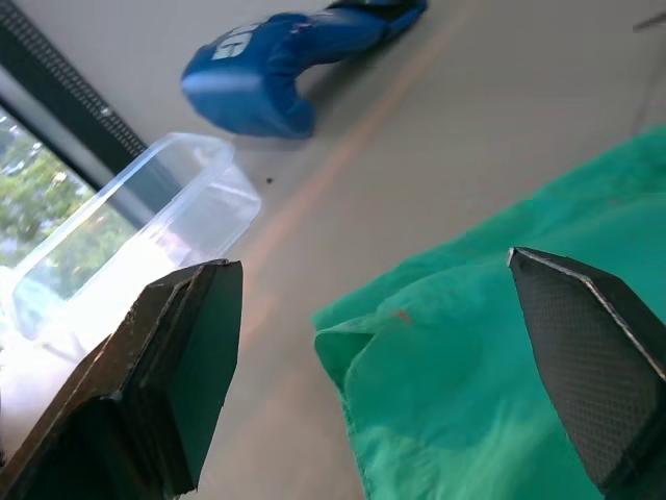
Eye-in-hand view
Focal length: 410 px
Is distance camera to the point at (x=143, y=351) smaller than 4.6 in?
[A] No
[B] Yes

B

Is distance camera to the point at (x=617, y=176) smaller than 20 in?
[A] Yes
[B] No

A

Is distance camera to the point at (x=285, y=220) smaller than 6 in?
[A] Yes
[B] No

B

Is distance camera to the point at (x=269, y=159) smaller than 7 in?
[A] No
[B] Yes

A

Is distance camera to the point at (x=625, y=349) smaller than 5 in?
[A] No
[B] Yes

B

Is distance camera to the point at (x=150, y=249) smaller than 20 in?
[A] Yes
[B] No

A

